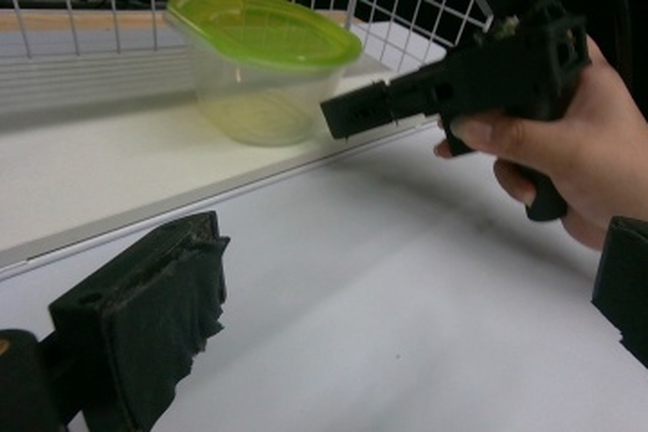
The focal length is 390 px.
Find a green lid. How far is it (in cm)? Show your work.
Location: (267, 33)
Endpoints: (195, 36), (355, 36)
Apparent size = 355 - 195 = 160 px
Physical size: about 9.6 cm
Distance from the camera = focal length * physical size / apparent size = 390 * 9.6 / 160 = 23.4 cm
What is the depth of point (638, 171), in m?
0.190
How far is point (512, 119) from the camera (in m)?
0.199
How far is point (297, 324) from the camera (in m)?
0.175
